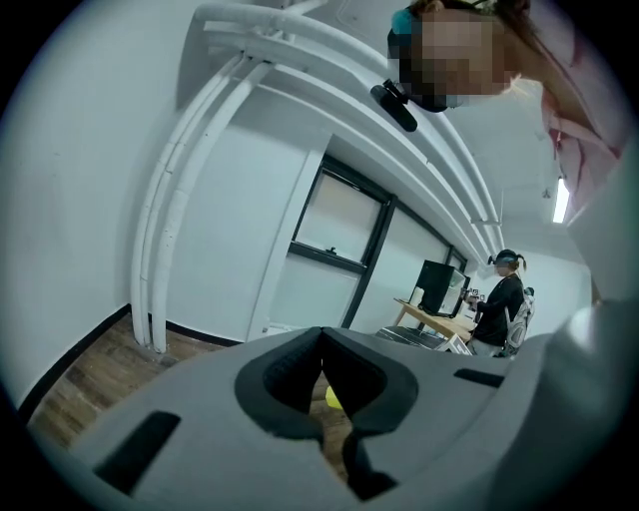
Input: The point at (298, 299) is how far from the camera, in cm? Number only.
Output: 141.1
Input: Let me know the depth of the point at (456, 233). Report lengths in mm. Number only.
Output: 1724
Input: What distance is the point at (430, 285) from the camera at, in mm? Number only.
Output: 1275
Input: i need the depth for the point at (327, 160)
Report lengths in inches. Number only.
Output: 48.7
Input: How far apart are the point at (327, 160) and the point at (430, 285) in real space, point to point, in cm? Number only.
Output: 154.5
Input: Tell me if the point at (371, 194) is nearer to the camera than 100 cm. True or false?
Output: False.
